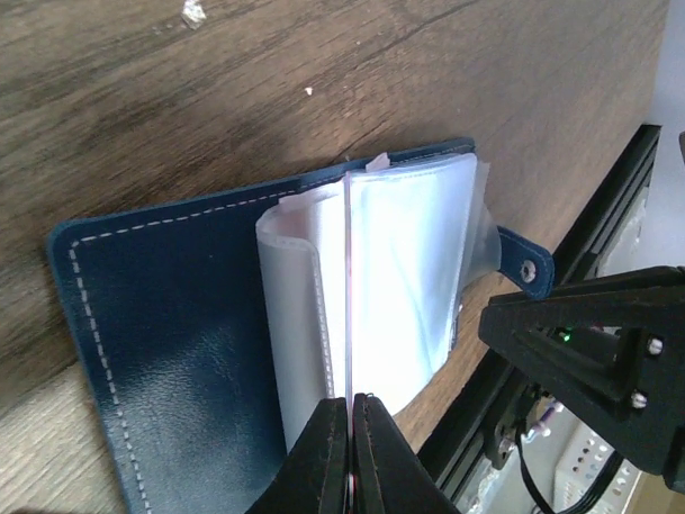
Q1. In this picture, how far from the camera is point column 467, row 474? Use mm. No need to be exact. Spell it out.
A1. Three hundred three millimetres

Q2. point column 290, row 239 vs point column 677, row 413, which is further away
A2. Point column 677, row 413

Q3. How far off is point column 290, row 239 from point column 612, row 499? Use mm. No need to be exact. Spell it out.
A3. Six hundred thirteen millimetres

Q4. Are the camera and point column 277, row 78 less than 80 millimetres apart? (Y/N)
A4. N

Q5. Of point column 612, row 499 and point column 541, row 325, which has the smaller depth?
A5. Point column 541, row 325

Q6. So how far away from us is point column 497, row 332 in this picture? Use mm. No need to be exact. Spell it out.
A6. One hundred eighty-eight millimetres

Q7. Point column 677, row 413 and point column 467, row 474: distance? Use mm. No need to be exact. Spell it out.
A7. One hundred eighty-eight millimetres

